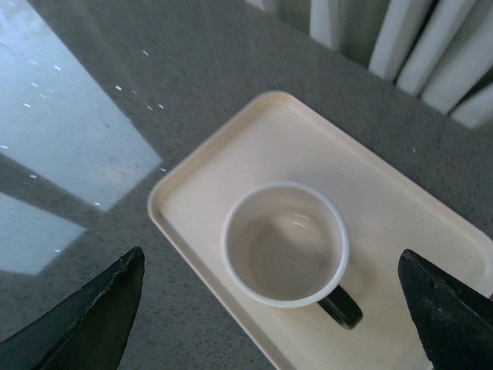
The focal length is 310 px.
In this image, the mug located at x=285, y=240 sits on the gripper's right.
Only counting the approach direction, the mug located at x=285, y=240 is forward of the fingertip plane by 195 mm.
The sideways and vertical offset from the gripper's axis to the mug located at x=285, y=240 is 35 mm to the right and 155 mm down.
